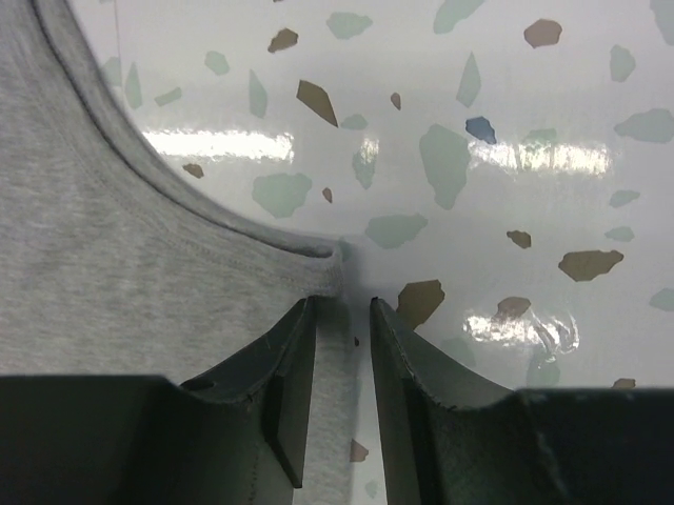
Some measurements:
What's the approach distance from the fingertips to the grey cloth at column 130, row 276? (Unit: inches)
~0.7 in
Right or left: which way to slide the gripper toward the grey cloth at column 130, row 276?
left
